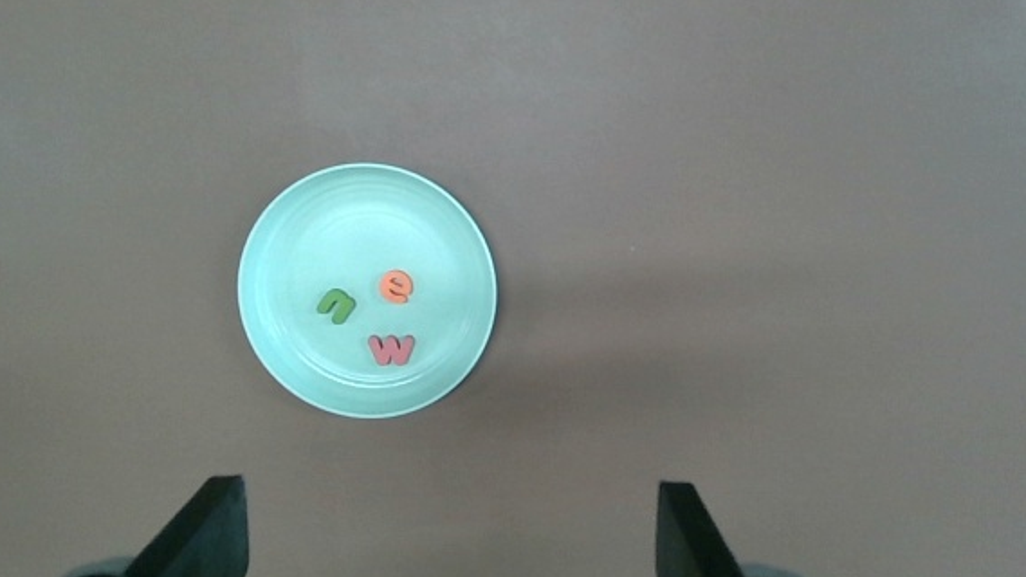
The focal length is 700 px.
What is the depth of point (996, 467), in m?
0.564
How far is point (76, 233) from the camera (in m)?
0.558
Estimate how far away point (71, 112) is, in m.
0.546
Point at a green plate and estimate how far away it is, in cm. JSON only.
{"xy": [366, 291], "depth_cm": 55.2}
